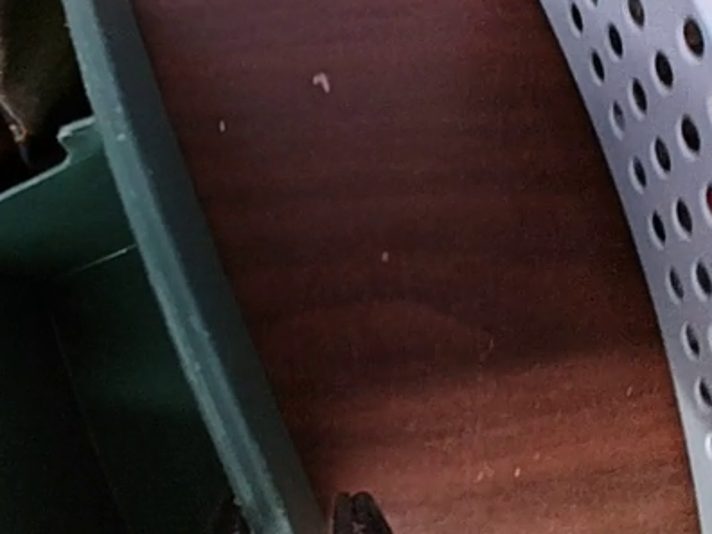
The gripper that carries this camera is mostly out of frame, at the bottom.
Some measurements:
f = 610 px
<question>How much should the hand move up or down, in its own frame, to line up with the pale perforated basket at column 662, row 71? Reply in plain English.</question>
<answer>Move 6.6 cm up.</answer>
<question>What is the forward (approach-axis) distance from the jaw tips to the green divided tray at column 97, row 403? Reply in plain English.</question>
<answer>About 5.7 cm, forward only.</answer>
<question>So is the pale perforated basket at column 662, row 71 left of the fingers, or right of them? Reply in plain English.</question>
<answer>Right, judging by the image.</answer>
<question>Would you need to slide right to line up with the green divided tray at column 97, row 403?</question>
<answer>nope</answer>
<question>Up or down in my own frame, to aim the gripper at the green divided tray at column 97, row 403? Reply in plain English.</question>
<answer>It's down.</answer>
